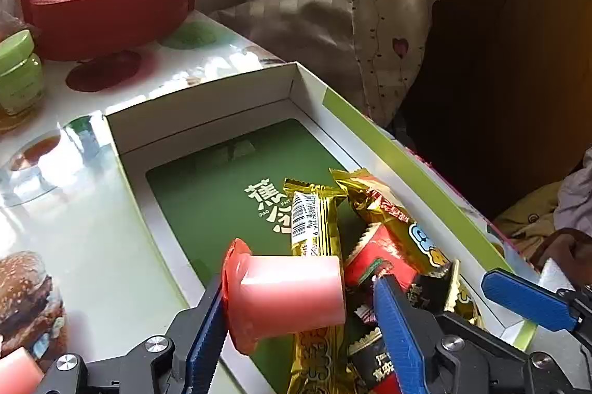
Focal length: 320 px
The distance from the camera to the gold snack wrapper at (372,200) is 17.4 centimetres.
